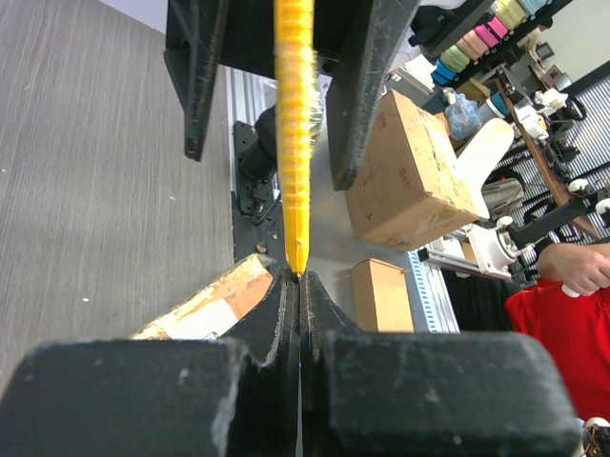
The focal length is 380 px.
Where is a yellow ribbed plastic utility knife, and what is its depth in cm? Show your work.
Position in the image: (293, 13)
Edge pixels: (277, 138), (310, 138)
Span in pixels = 310 - 277 = 33 px
Actual span ≈ 1.0 cm
Depth = focal length · actual span / span in pixels = 380 · 1.0 / 33 = 11.5 cm
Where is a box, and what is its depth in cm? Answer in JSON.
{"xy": [407, 197], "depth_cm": 67.7}
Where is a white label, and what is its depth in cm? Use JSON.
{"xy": [206, 324], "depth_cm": 40.7}
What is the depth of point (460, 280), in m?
1.058
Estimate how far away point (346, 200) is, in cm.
80.2
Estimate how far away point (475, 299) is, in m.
1.089
